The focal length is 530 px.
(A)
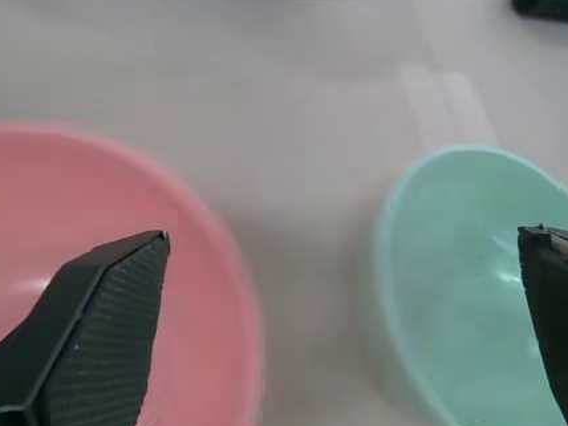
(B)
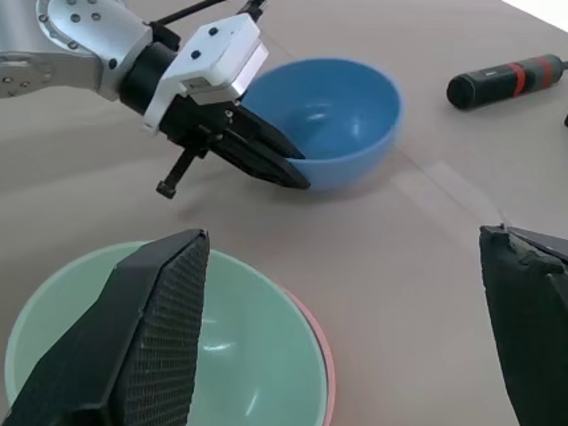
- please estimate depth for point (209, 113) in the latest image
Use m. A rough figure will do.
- Approximately 0.33 meters.
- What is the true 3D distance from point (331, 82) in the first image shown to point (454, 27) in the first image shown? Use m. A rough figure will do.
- Approximately 0.12 meters.
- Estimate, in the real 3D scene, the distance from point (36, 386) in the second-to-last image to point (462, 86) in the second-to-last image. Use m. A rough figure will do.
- That's roughly 0.32 meters.
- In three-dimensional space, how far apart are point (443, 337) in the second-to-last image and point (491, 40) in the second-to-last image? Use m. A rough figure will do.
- It comes to 0.22 meters.
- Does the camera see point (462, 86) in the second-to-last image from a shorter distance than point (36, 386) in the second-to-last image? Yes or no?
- No.
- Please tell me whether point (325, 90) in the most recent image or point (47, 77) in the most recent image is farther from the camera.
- Farther: point (325, 90) in the most recent image
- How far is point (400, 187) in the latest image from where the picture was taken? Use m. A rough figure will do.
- About 0.43 meters.
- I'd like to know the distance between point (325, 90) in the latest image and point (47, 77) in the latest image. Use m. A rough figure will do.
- Roughly 0.23 meters.
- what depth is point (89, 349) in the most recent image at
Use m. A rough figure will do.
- The depth is 0.06 meters.
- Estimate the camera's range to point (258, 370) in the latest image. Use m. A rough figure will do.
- Around 0.28 meters.
